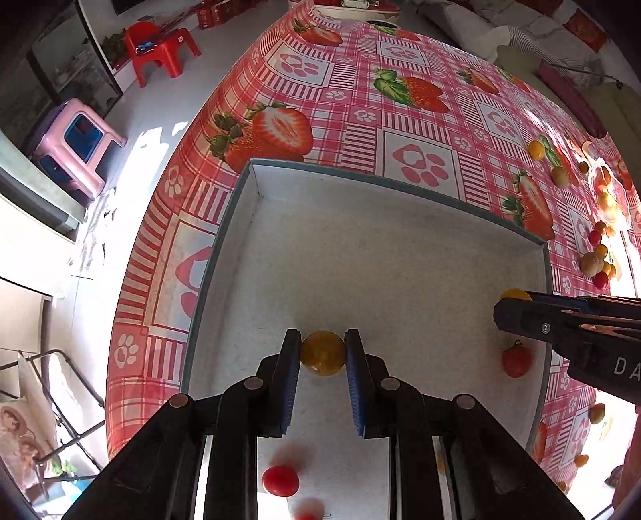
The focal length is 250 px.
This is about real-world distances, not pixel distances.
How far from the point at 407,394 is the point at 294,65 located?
0.293 m

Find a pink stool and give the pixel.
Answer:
[76,144]

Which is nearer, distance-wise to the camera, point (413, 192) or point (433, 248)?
point (413, 192)

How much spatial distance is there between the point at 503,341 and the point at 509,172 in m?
0.167

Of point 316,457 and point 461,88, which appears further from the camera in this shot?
point 461,88

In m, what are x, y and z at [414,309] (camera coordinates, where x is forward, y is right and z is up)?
(0.137, 0.054, -0.021)

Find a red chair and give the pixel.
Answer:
(160,48)

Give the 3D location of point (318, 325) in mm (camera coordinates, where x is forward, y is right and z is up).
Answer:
(132, -2, -29)

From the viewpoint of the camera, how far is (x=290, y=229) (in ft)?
0.482

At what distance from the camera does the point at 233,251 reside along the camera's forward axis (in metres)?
0.124

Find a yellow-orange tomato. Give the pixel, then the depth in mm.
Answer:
(323, 353), 111 mm

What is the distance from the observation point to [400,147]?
17.5 cm

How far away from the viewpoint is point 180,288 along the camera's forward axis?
12.3 centimetres

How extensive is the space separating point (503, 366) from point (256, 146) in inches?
9.25

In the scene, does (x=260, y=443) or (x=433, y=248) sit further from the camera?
(x=433, y=248)

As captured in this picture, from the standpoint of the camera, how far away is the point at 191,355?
0.095m

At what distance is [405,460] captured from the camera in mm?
46

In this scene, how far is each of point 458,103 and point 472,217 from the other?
0.193 m

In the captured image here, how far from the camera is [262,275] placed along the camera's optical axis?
0.138 meters

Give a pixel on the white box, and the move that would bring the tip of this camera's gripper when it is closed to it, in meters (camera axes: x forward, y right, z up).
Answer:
[401, 187], offset (-0.006, 0.043, 0.081)

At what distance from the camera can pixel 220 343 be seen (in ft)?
0.403
